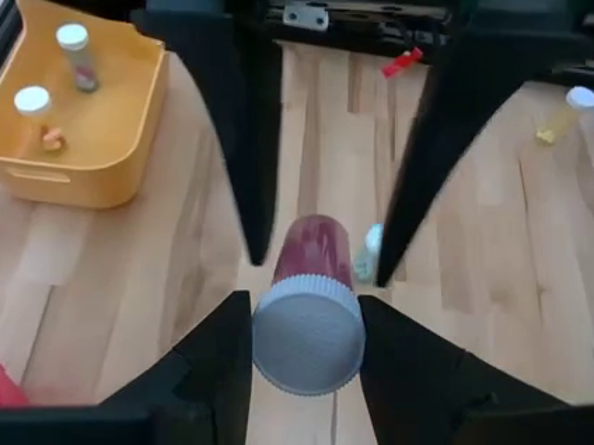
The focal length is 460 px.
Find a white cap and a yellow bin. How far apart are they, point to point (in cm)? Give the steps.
White cap: pixel (306, 343), depth: about 9.7 cm
Yellow bin: pixel (65, 118), depth: about 43.2 cm
Difference in the image plane: about 24.0 cm
Depth difference = 43.2 - 9.7 = 33.5 cm
Distance = sqrt(difference in the image plane^2 + depth difference^2) = sqrt(24.0^2 + 33.5^2) = 41.2 cm
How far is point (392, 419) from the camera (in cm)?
8.2
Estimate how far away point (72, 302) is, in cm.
35.3
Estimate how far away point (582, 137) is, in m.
0.489
